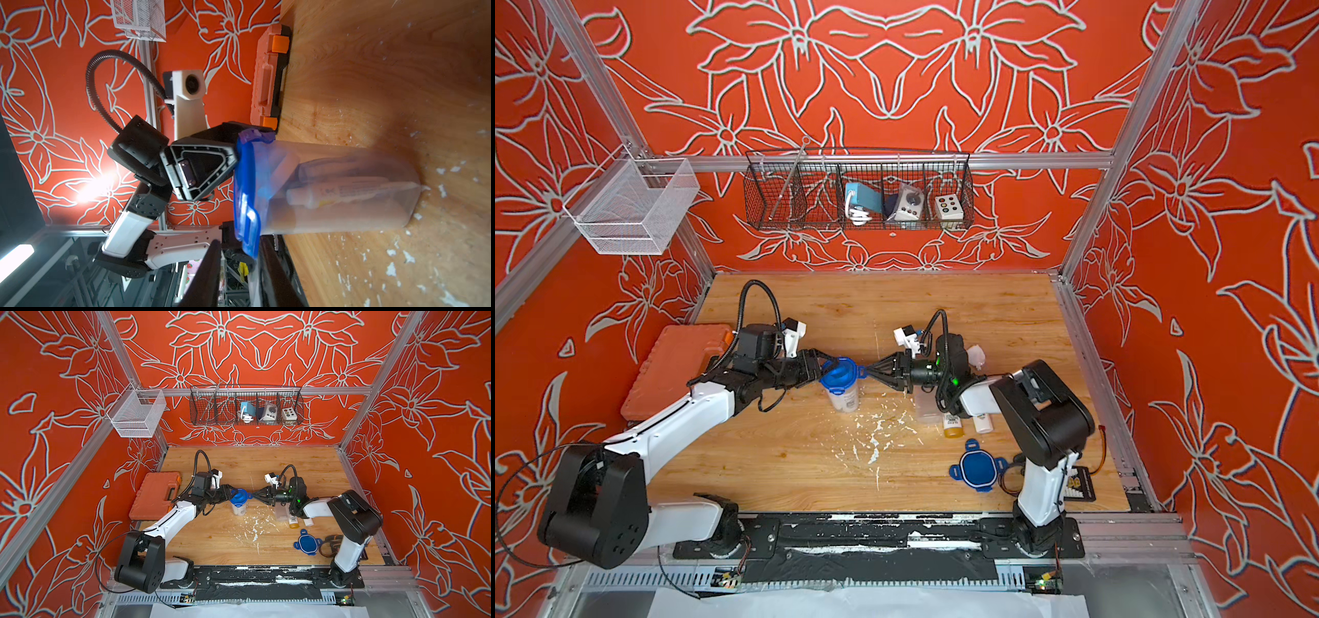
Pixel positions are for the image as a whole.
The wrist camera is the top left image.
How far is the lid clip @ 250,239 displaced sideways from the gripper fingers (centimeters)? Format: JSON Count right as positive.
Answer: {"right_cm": 0.7}
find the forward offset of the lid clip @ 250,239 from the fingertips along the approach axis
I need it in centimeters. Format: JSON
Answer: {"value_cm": 2.3}
